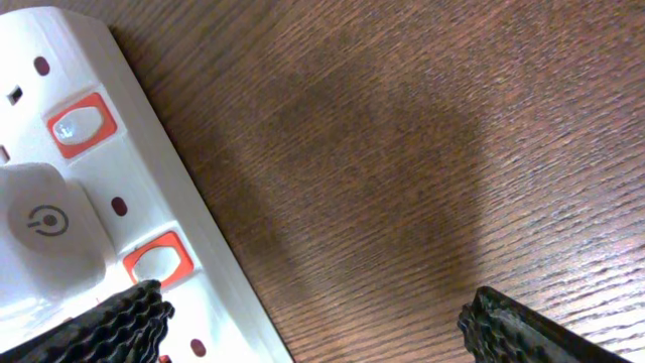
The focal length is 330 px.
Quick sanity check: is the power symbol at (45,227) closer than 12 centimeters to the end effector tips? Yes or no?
yes
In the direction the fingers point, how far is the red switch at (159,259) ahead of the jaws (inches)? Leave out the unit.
0.7
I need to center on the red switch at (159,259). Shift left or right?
left
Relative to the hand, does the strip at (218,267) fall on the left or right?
left
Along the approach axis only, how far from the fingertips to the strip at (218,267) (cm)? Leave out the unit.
2.2
